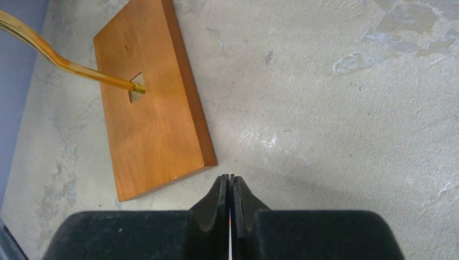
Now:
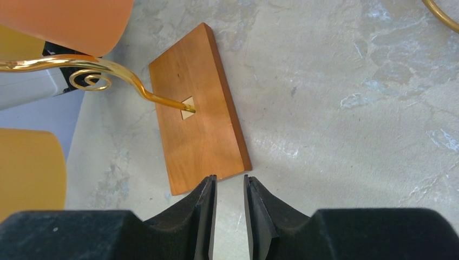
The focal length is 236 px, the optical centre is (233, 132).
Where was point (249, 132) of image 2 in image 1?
[213, 116]
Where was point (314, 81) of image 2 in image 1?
[296, 41]
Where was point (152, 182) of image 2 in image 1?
[101, 184]
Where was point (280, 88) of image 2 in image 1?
[251, 54]
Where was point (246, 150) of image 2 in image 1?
[208, 139]
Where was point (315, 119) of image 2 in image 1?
[299, 92]
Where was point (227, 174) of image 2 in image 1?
[183, 171]
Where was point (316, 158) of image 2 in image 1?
[301, 146]
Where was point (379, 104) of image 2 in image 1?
[388, 65]
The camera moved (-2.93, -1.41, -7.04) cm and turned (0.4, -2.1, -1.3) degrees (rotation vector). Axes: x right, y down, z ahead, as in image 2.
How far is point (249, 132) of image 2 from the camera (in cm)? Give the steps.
Same point in image 1: (213, 116)
Lens distortion: small
Corrected for the turn = (213, 116) rotated by (-0.4, 2.1, 1.3) degrees = (222, 117)
Shift in x = 222 - 249 = -27 px
Pixels from centre = 222 - 233 = -11 px
Depth = (focal length · move right - pixels from centre · move ahead) / shift = (236 · (-2.93) - (-11) · (-7.04)) / (-27) = (-691.48 - 77.44) / (-27) = -768.92 / (-27) = 28.5 cm
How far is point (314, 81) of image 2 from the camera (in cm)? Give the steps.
Same point in image 1: (296, 41)
Lens distortion: small
Corrected for the turn = (296, 41) rotated by (-0.4, 2.1, 1.3) degrees = (307, 43)
Shift in y = 43 - 81 = -38 px
Pixels from centre = 43 - 132 = -89 px
Depth = (focal length · move down - pixels from centre · move ahead) / shift = (236 · (-1.41) - (-89) · (-7.04)) / (-38) = (-332.76 - 626.56) / (-38) = -959.32 / (-38) = 25.2 cm
